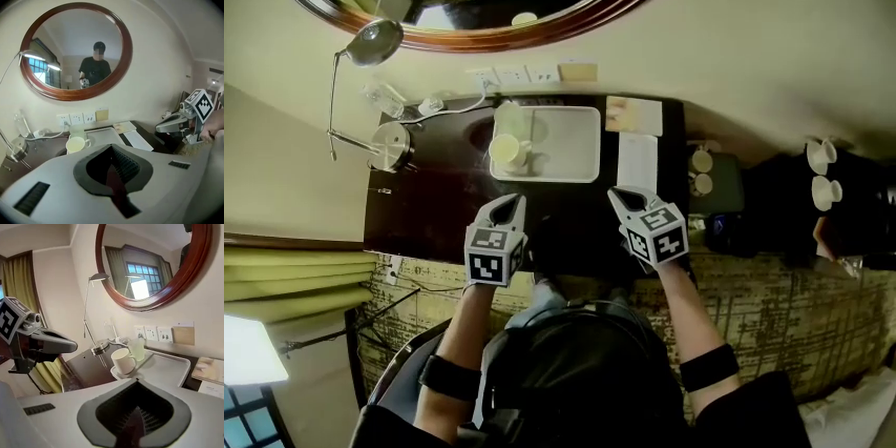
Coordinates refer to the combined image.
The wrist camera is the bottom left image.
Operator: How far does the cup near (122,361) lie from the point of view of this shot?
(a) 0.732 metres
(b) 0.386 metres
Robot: b
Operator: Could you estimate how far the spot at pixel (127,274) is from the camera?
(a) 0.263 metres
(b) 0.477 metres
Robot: b
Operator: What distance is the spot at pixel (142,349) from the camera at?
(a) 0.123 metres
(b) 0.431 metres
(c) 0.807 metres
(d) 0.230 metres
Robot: b
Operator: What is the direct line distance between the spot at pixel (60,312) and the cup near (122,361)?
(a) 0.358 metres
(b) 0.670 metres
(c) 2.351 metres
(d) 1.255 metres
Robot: d
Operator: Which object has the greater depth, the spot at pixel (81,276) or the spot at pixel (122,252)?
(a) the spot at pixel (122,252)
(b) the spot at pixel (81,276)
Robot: b
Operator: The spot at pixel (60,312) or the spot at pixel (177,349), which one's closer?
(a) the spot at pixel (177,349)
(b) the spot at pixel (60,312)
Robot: a
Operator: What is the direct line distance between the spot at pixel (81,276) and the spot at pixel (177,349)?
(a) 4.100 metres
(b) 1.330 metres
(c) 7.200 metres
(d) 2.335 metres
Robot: b
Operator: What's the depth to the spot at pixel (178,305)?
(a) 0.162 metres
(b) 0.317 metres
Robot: b
